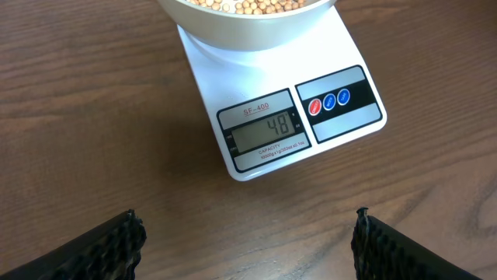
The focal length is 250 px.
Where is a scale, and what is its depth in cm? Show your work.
Position in the image: (290, 96)
Opposite edges: (205, 106), (358, 50)
Size in the image = √((358 − 205)² + (106 − 50)²) = 163 px
Real size ≈ 15.1 cm
Distance from the camera = focal length × real size ÷ size in the image = 250 × 15.1 ÷ 163 = 23.2 cm
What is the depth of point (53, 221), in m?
0.203
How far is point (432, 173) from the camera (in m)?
0.231
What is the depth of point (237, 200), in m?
0.216
